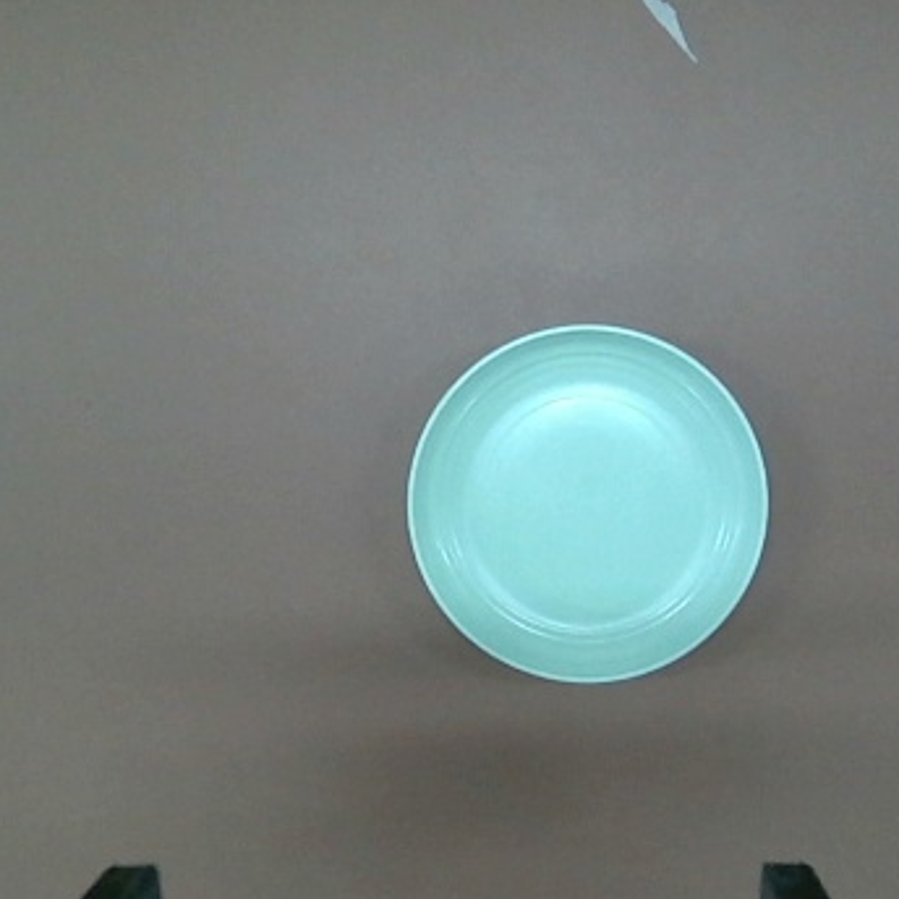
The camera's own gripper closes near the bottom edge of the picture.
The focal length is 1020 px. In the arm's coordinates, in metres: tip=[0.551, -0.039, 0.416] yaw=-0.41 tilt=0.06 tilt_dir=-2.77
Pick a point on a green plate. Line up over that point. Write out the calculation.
Green plate: at (586, 476)
Where the gripper would land: (541, 518)
Error right in the image ≈ 0.026 m
Error up in the image ≈ 0.022 m
Image right, in the arm's axes = (cos(yaw), sin(yaw)) = (cos(-0.41), sin(-0.41)) = (0.917, -0.399)
Image up, in the arm's axes = (-sin(yaw), cos(yaw)) = (0.399, 0.917)
Move = error right × image right + error up × image up = 0.026 × (0.917, -0.399) + 0.022 × (0.399, 0.917) = (0.033, 0.010) m
Target = tip + move = (0.551, -0.039) + (0.033, 0.010) = (0.584, -0.029) m
Length of the move = √(0.033² + 0.010²) = 0.034 m
Lined up before moving (within 0.02 m)? 0.034 ≥ 0.02, so no
